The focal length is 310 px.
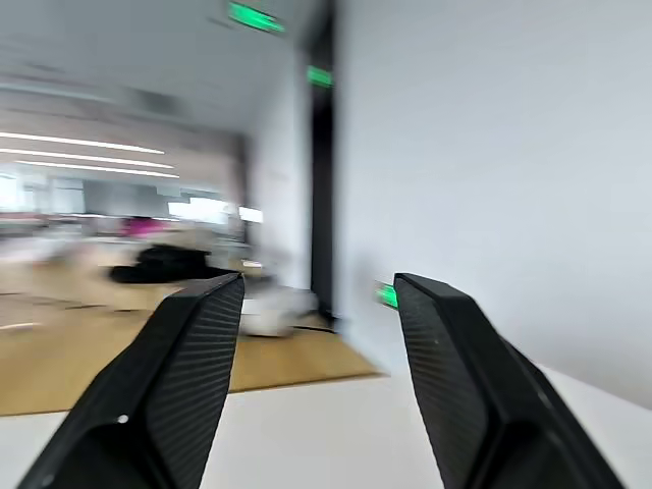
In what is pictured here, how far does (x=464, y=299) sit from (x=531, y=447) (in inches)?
1.21

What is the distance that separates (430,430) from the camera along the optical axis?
75mm

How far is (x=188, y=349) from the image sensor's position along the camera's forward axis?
6.7 cm

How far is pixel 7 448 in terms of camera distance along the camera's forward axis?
10.13 inches

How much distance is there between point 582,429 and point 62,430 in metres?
0.083

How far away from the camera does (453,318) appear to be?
6.7cm

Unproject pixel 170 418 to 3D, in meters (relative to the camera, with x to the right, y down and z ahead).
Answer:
(-0.030, 0.031, 0.061)

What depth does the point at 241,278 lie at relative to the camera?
10.0cm

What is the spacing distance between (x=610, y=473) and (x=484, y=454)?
0.059ft

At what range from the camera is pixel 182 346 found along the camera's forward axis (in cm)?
6.5

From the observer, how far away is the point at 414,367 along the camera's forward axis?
0.085m

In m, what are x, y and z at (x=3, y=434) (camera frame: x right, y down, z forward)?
(-0.293, 0.157, 0.273)

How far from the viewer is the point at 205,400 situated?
0.240 feet

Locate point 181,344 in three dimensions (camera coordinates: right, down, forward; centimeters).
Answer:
(-2.9, 1.7, 6.4)

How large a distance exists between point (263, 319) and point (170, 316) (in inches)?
18.40

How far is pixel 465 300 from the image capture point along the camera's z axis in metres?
0.071
